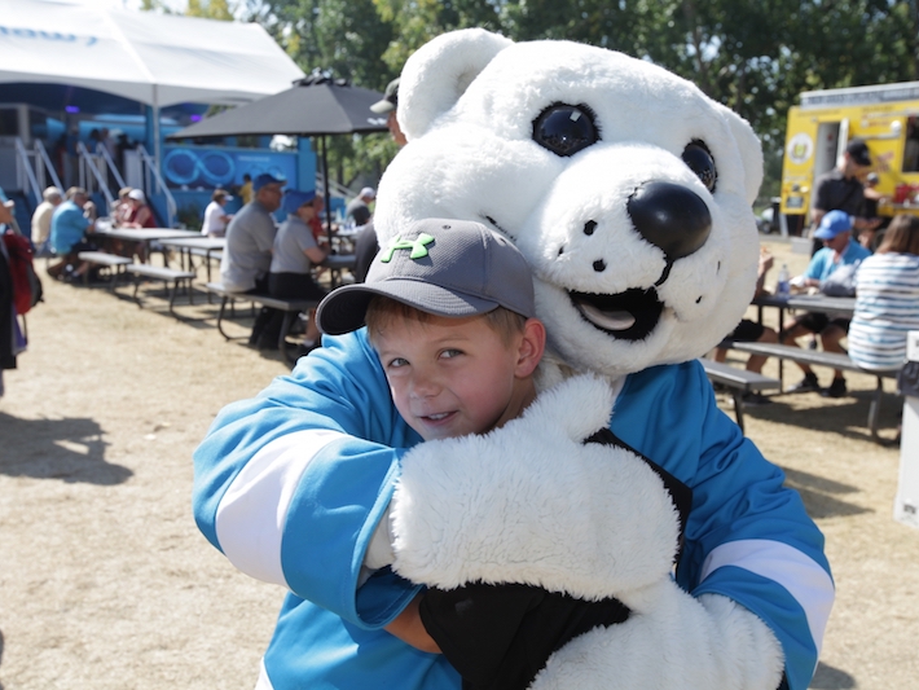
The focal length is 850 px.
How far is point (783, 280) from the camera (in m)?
7.055
